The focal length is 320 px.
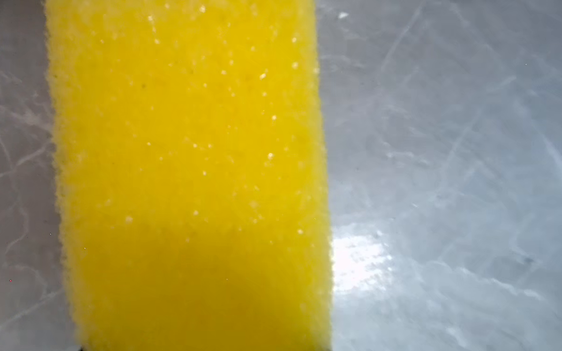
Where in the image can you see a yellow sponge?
(189, 148)

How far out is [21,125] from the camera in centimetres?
9.7

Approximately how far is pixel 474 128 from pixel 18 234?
7.25 inches

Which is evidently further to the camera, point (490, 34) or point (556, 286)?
point (556, 286)

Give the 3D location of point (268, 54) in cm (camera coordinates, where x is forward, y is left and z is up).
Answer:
(7.9, 0.4, 2.8)

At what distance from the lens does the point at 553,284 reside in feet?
0.55

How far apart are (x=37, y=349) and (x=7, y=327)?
14mm

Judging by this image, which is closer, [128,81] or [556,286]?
[128,81]

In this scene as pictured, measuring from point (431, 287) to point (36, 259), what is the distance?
16.1cm

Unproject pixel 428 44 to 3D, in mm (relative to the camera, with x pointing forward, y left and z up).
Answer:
(140, -54, 48)

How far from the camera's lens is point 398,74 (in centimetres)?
13.8

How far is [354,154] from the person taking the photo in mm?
136

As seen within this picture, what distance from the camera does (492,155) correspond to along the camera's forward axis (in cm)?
15.3

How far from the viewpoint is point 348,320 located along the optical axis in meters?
0.14

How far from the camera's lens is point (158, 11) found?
0.07 metres

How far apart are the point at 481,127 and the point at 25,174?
0.18 meters

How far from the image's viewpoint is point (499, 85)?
15.1 centimetres

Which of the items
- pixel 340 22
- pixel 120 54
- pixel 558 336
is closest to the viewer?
pixel 120 54
